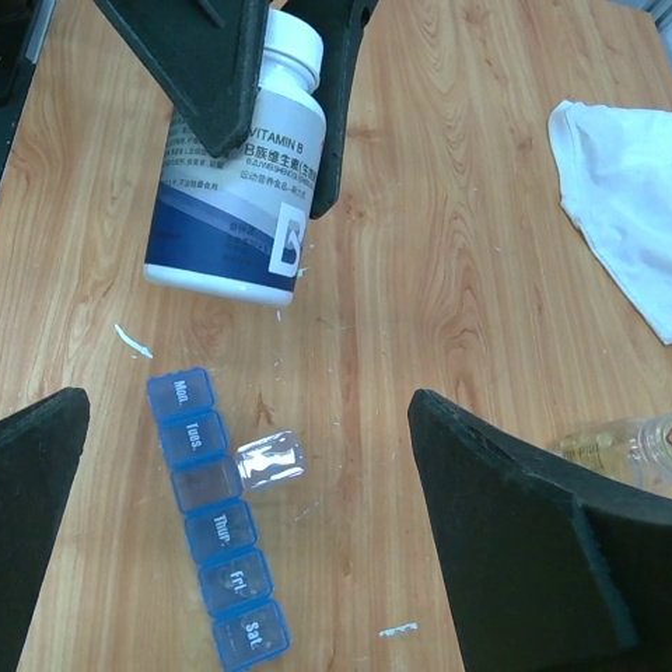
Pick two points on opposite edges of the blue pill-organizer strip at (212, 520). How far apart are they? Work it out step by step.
Physical size ≈ 3.9 cm
Edge pixels: (185, 528), (250, 509)
Size in pixels = √((250 − 185)² + (528 − 509)²) = 68 px
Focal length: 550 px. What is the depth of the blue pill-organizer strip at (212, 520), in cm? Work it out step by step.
Depth = focal length × physical size / size in pixels = 550 × 3.9 / 68 = 31.5 cm
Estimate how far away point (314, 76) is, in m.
0.170
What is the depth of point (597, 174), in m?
0.540
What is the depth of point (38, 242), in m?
0.382
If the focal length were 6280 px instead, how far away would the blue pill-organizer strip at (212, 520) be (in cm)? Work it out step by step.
Depth = focal length × physical size / size in pixels = 6280 × 3.9 / 68 = 360.2 cm
